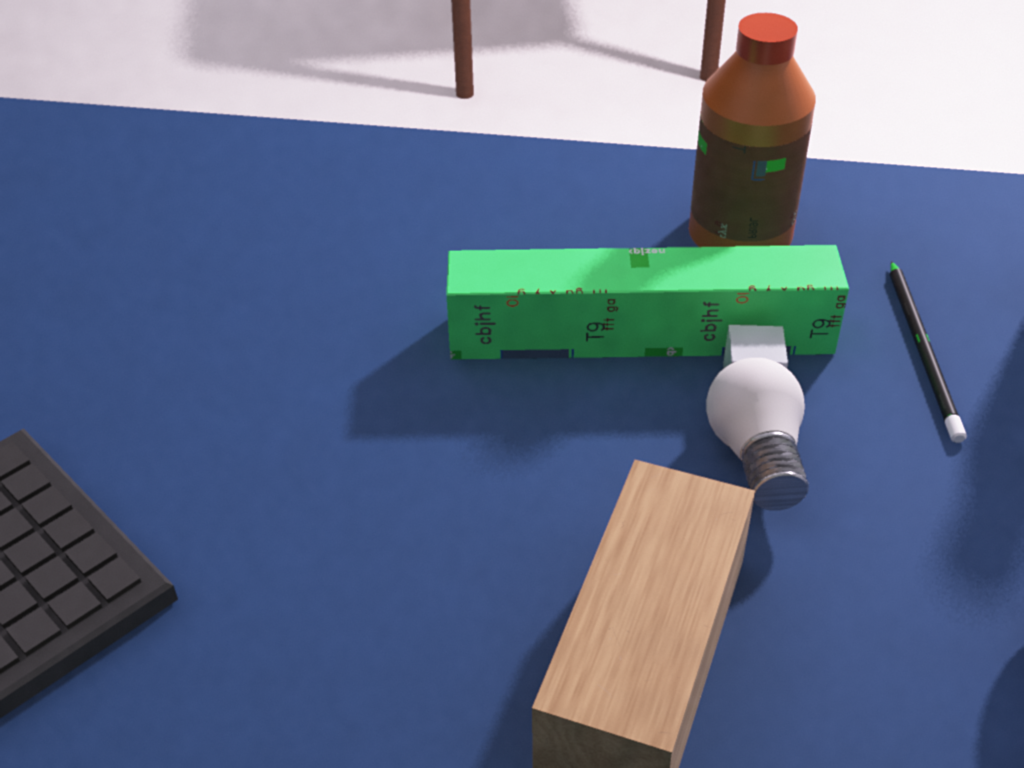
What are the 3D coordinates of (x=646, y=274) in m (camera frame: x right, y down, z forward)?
(0.067, -0.055, 0.651)

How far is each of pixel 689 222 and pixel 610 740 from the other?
1.186 ft

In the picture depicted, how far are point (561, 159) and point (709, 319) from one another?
0.19 meters

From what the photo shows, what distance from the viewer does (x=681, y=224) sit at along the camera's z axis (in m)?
0.75

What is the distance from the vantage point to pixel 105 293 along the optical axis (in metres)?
0.72

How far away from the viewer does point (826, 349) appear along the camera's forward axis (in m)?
0.67

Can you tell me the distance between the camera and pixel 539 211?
76.4cm

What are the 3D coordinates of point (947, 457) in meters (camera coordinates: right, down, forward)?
(0.207, 0.035, 0.620)

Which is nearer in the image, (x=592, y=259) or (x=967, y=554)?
(x=967, y=554)

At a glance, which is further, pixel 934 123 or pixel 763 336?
pixel 934 123

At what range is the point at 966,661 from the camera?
539 mm

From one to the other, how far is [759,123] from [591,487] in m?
0.21

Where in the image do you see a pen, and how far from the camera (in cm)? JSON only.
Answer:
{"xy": [927, 356], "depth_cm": 66.1}

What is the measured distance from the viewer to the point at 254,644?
1.803 ft

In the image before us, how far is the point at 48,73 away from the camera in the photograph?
6.784 feet

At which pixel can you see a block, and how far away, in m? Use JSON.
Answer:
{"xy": [644, 625], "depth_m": 0.496}

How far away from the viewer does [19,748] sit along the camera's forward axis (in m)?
0.52

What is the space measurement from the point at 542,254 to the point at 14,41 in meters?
1.77

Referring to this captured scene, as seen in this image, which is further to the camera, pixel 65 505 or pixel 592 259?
pixel 592 259
